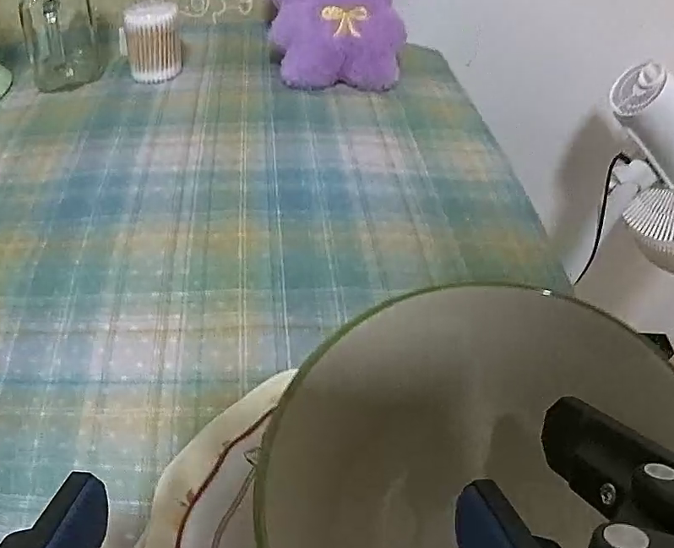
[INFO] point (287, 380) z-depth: 22 cm
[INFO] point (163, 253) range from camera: 32 cm
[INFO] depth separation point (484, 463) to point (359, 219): 20 cm
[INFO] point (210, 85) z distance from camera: 48 cm
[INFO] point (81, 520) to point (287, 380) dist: 14 cm
